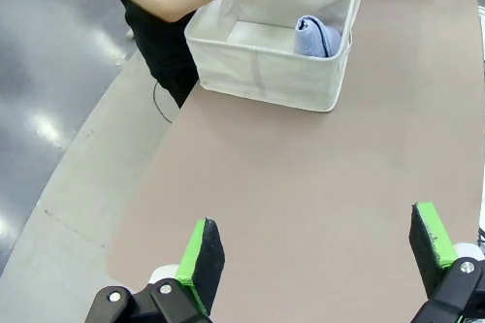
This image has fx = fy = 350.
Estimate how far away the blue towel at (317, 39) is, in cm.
59.0
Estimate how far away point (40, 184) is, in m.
1.56
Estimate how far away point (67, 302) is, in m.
1.22
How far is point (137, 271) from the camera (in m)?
0.51
